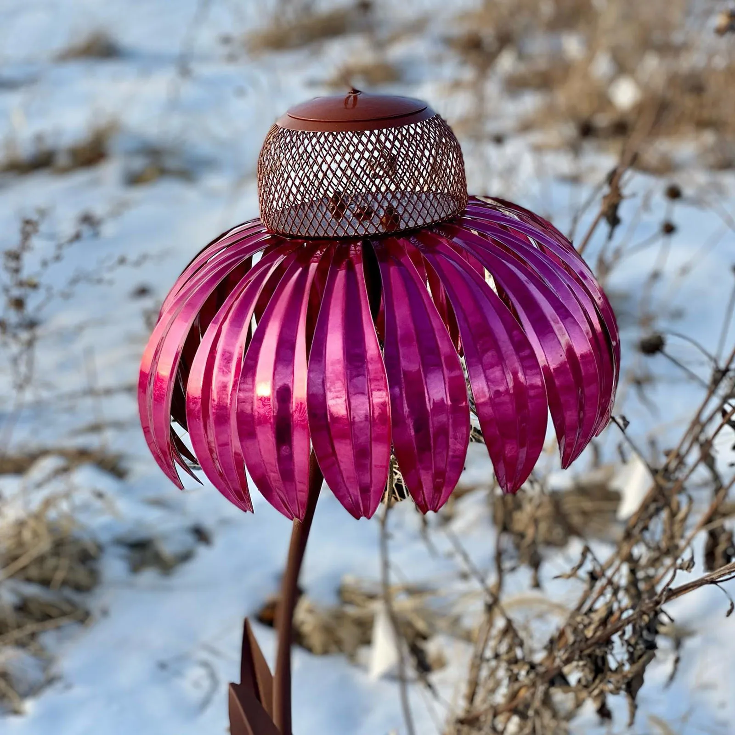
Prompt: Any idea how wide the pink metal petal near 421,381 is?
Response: My estimate is 0.048 m.

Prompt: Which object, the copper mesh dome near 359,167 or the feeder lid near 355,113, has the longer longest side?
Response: The copper mesh dome is the bigger object.

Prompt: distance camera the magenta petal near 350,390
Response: The depth is 0.820 m.

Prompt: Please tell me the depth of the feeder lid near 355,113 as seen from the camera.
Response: 0.897 m or so.

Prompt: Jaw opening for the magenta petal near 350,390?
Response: Maybe 0.051 m.

